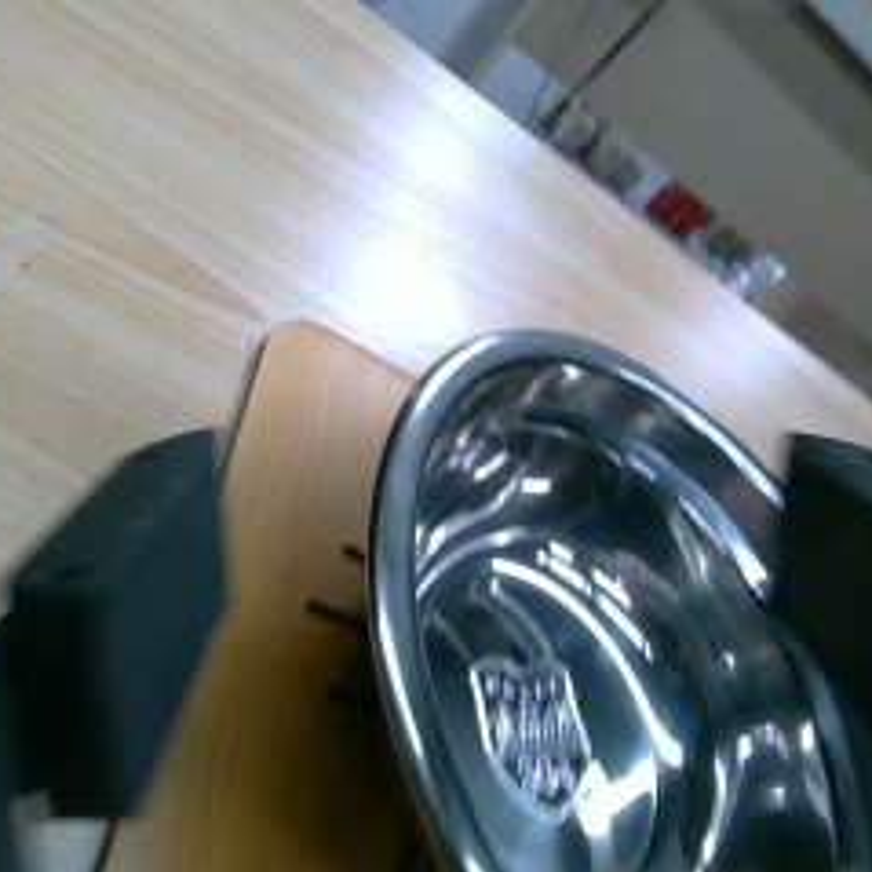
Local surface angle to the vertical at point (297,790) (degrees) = 87
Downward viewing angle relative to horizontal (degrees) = 38
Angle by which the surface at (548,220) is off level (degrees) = 0
